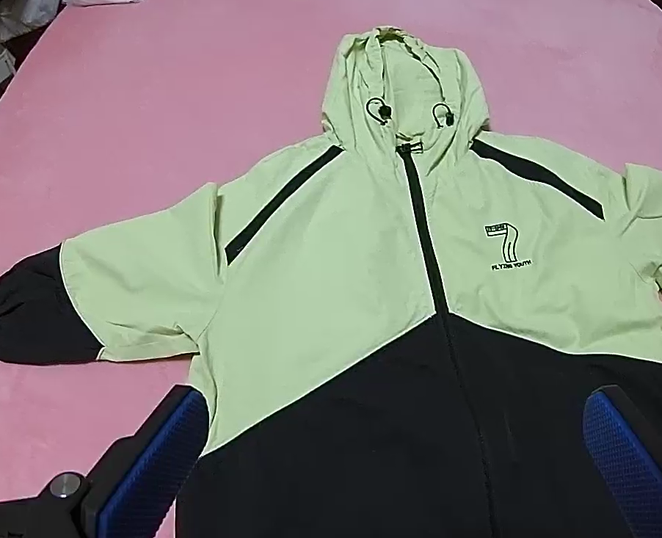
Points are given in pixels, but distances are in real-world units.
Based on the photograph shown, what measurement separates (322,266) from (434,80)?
34.6 centimetres

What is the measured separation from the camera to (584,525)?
1.006ft

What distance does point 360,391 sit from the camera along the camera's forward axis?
1.341ft

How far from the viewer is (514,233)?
49.7 centimetres

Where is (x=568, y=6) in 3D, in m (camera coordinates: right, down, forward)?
(0.508, -0.589, 0.765)

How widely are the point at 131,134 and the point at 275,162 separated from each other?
0.975 feet

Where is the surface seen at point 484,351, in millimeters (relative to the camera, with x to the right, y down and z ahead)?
(152, 83, 424)

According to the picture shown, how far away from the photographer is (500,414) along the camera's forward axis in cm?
38.1

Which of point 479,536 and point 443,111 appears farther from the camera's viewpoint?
point 443,111

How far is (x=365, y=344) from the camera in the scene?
43.5cm

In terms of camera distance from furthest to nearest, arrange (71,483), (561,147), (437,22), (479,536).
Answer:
(437,22)
(561,147)
(479,536)
(71,483)

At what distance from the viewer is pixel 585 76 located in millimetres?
633

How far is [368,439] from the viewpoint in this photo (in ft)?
1.255

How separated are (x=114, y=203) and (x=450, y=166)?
1.553 ft

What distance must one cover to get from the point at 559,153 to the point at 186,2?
36.64 inches

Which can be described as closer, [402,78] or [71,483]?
[71,483]

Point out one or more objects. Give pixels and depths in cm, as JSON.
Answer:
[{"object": "jacket", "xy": [415, 324], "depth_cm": 44.5}, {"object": "bed", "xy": [173, 96], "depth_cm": 71.3}]

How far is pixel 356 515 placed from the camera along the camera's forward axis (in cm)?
34.5
